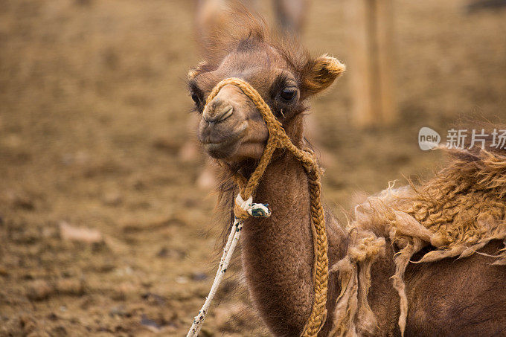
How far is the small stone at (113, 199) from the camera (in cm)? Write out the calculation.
Opposite edges: (102, 198), (122, 198)
Actual span ≈ 19.1 cm
Apparent span = 122 - 102 = 20 px
Focal length ≈ 1180 px
Depth = focal length · actual span / apparent span = 1180 · 19.1 / 20 = 1126.9 cm
